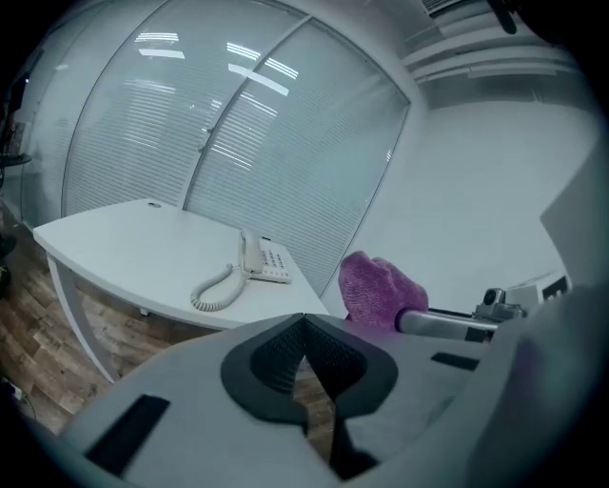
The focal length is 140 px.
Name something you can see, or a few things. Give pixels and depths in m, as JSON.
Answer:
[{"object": "telephone", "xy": [262, 260], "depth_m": 0.406}]

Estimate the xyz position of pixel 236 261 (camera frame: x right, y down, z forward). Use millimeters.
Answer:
(-213, 57, 426)

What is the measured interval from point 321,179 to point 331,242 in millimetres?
441

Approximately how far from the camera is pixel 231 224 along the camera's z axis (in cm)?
75.6

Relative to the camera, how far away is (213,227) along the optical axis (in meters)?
0.606

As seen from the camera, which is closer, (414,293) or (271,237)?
(414,293)

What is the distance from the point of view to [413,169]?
0.845 meters

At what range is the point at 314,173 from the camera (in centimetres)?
81.4

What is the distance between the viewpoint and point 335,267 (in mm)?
1123

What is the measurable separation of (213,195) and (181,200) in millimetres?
173

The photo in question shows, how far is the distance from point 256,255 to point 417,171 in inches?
47.12

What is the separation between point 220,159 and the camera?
2.026ft

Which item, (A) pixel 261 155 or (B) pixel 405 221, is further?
(B) pixel 405 221

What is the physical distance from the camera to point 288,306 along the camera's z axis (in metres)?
0.349

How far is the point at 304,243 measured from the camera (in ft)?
3.130

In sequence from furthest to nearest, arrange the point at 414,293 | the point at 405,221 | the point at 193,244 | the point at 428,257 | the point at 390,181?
the point at 390,181, the point at 405,221, the point at 428,257, the point at 193,244, the point at 414,293

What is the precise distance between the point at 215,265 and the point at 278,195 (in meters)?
0.557

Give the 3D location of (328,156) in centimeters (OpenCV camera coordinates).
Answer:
(15.2, -53.6, 80.3)
